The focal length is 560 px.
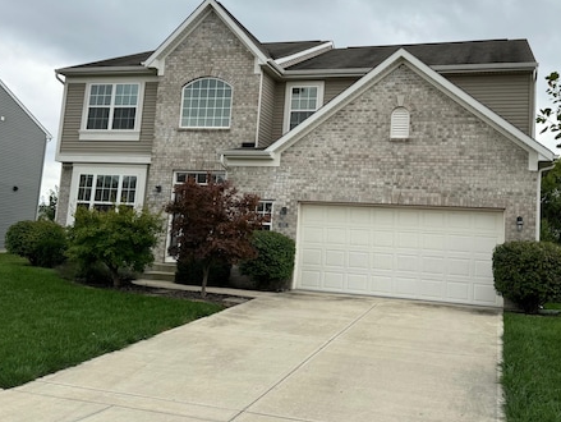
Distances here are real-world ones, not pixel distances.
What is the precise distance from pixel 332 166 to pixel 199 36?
21.5 feet

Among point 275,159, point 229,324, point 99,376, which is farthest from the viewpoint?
point 275,159

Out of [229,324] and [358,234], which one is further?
[358,234]

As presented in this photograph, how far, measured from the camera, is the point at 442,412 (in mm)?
5733

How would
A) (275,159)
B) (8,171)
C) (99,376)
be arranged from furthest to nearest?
(8,171), (275,159), (99,376)

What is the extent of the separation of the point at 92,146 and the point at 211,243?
8.56 meters

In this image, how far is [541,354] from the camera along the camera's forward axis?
25.8ft

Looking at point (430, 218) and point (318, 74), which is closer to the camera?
point (430, 218)

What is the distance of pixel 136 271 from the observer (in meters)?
14.1

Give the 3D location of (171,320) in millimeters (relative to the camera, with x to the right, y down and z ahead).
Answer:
(-1842, 1857, 9907)

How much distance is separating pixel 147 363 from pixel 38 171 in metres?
25.6

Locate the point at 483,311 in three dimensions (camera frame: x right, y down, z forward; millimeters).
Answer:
(4527, 2233, 12248)

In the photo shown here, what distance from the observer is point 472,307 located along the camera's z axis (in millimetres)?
12820

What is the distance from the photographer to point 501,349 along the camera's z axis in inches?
331

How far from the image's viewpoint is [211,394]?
20.4 feet

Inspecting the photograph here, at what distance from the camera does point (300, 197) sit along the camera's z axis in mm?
14875

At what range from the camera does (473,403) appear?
19.6ft

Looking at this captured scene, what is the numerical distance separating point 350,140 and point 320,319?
18.3 feet

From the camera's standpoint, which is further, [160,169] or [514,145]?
[160,169]

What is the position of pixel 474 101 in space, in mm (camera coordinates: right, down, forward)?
(4733, -2664, 13133)

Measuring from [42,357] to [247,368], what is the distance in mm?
2466

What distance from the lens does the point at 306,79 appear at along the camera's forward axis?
17614 millimetres

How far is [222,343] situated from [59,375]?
246 cm
